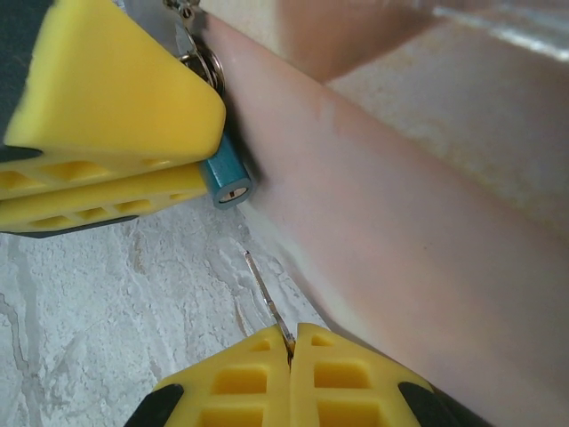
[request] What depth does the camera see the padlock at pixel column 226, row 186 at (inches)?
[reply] 3.2 inches
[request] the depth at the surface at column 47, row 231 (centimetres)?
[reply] 10.9 centimetres
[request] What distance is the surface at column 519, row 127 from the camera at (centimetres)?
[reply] 3.1 centimetres
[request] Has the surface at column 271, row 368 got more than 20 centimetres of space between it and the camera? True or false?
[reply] False
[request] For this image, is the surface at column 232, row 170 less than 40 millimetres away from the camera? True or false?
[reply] False
